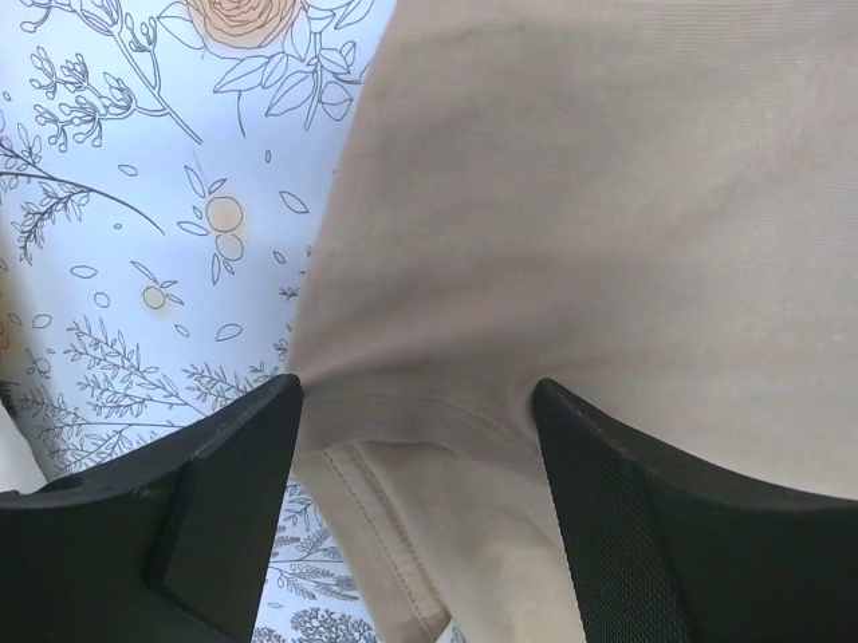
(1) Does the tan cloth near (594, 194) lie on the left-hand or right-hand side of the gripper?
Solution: Right.
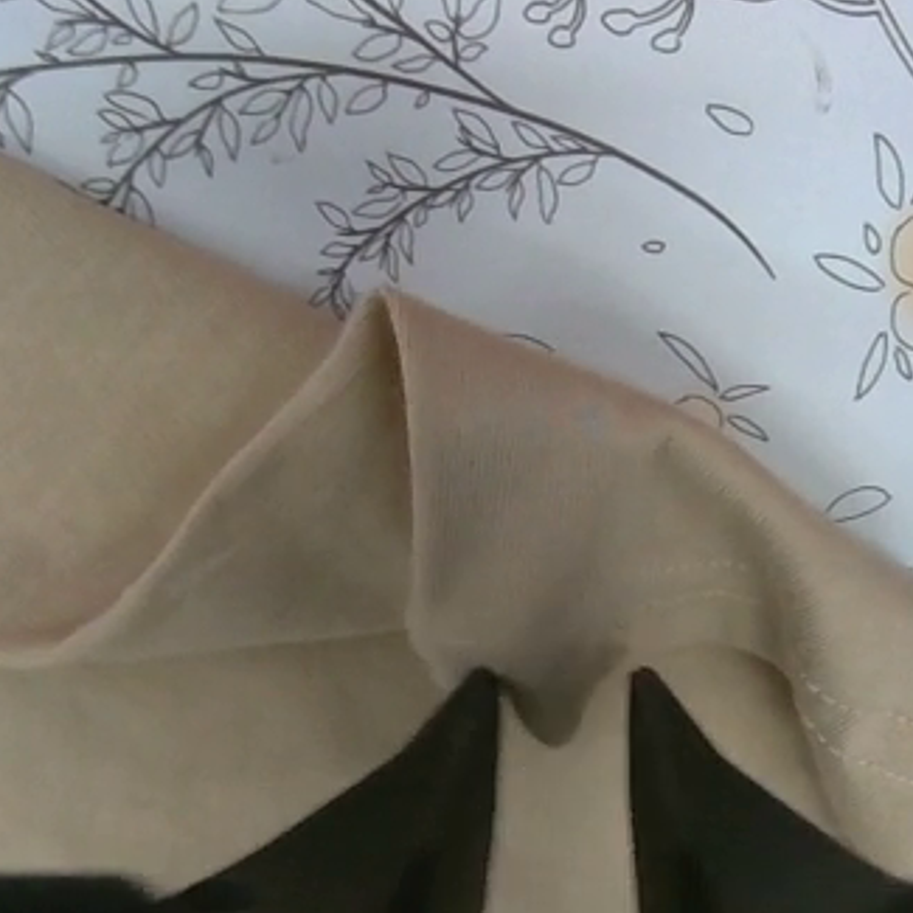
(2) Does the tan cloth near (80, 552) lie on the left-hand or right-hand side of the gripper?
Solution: Left.
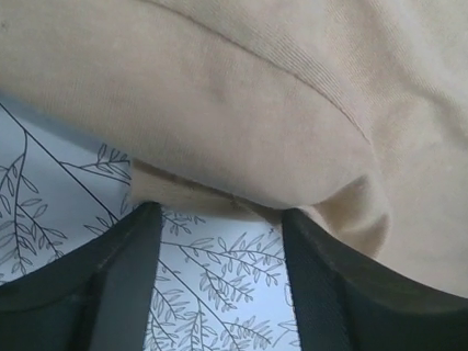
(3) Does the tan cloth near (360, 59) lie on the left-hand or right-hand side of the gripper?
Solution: Right.
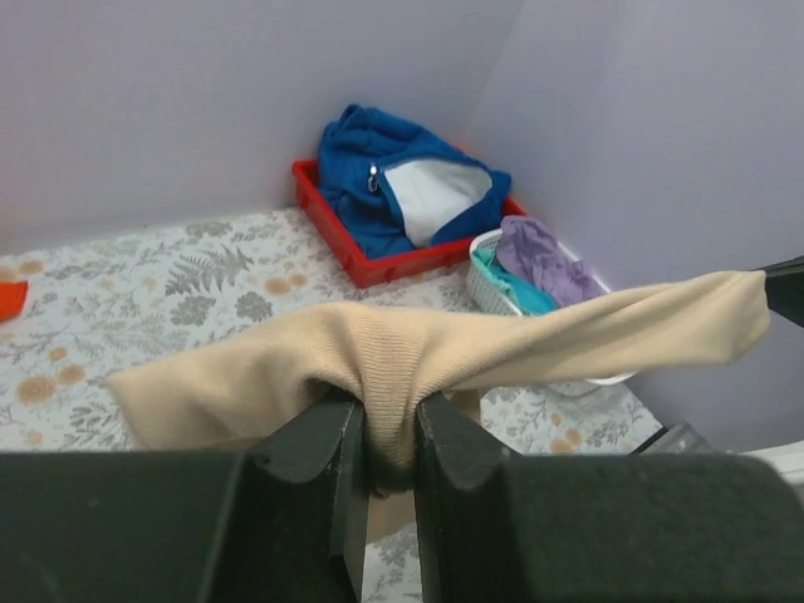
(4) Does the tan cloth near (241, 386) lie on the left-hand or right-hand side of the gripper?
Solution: Left.
